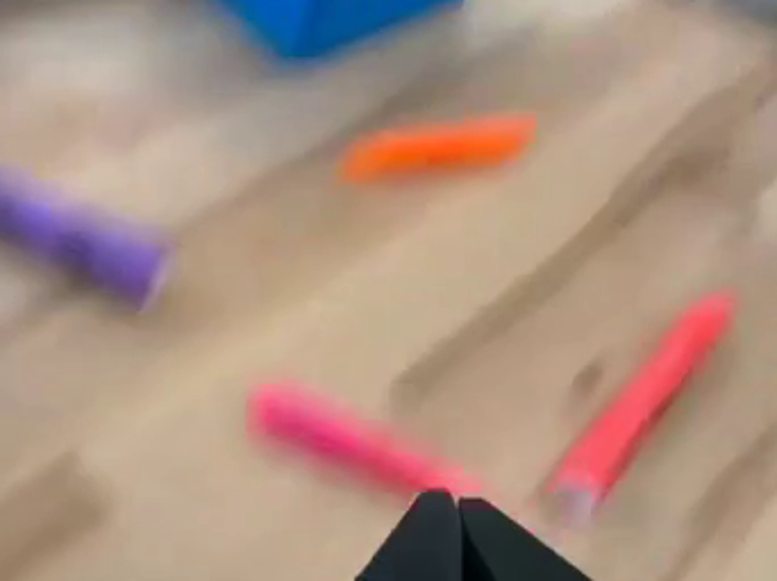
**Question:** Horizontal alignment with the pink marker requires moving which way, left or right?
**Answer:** left

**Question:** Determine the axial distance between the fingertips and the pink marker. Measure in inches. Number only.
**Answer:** 4.7

